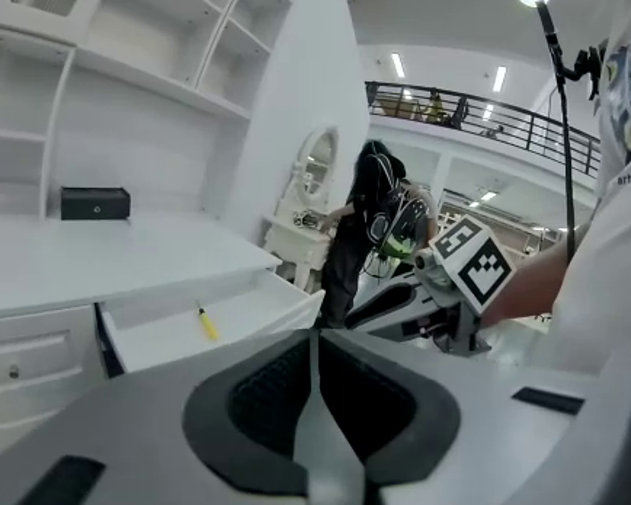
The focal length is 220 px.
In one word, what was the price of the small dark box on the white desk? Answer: Indeterminable
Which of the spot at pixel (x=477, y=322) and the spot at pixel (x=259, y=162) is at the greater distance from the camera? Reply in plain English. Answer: The spot at pixel (x=259, y=162), I'd say.
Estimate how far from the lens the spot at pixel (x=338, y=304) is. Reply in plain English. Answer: I'd say 155.3 cm.
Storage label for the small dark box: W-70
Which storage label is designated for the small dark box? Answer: Label W-70
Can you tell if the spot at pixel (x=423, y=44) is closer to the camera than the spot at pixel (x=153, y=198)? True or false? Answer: False
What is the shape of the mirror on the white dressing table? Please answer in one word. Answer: Oval
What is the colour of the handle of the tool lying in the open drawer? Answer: The handle of the tool is yellow.
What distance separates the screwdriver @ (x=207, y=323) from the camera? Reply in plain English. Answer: 53.5 cm or so.
